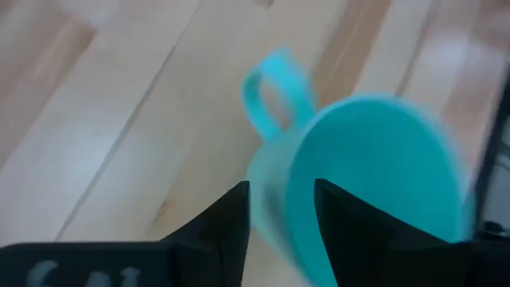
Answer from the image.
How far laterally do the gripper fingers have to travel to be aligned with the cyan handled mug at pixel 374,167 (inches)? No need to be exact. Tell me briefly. 2 inches to the right, approximately.
